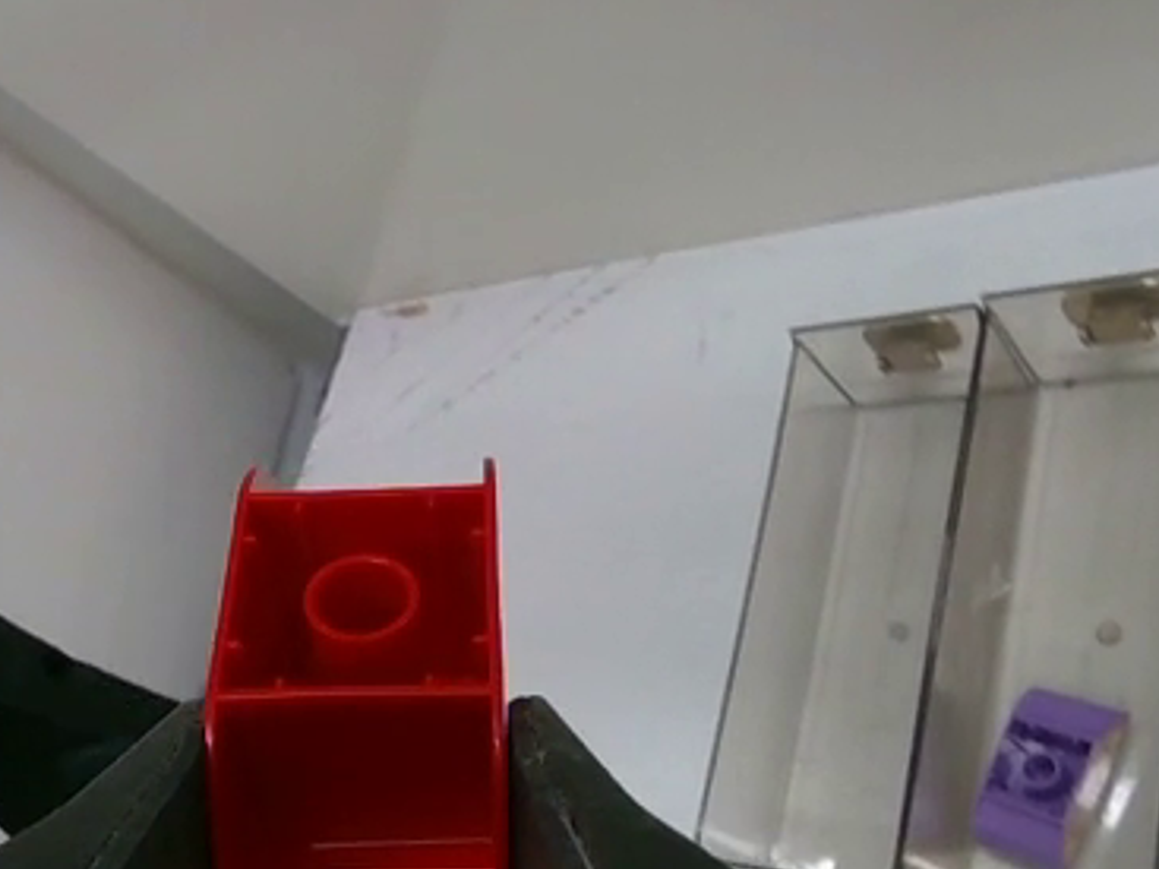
Would tapping the purple lego at [1056, 750] from the left move it closer to the middle of the image? -> No
Which object has less sideways clearance from the picture's right border, the purple lego at [1056, 750] or the small red lego at [355, 709]? -> The purple lego
Which statement about distance from the camera is true: the purple lego at [1056, 750] is nearer or the small red lego at [355, 709] is nearer? -> The small red lego is nearer
Which way should the small red lego at [355, 709] slide to reach the nearer side edge of the photo, left or right? -> Left
